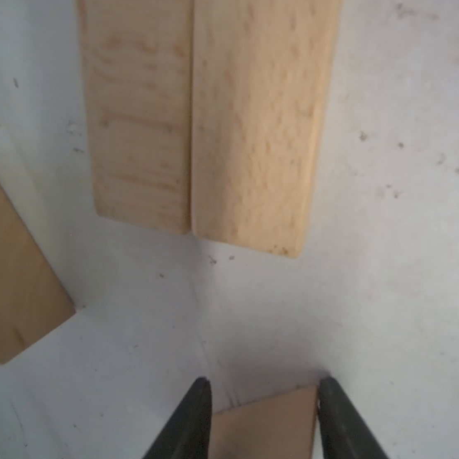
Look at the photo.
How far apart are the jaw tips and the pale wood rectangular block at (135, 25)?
Approximately 103 millimeters.
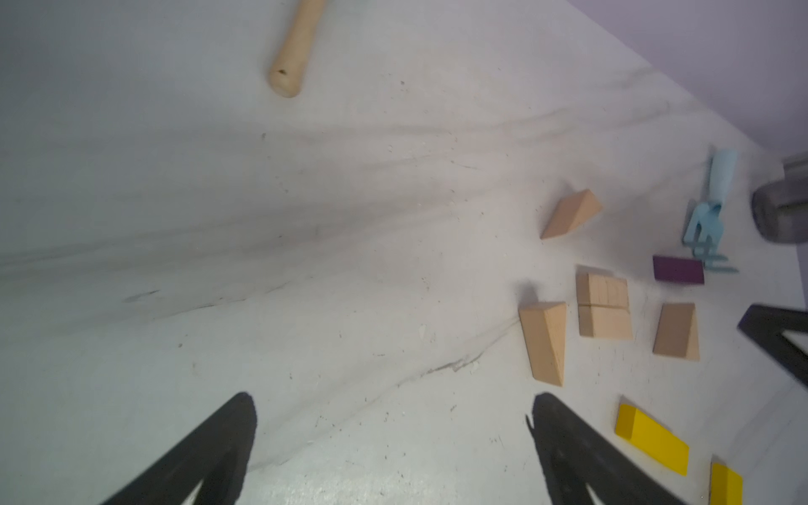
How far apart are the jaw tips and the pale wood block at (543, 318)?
Approximately 188 millimeters.
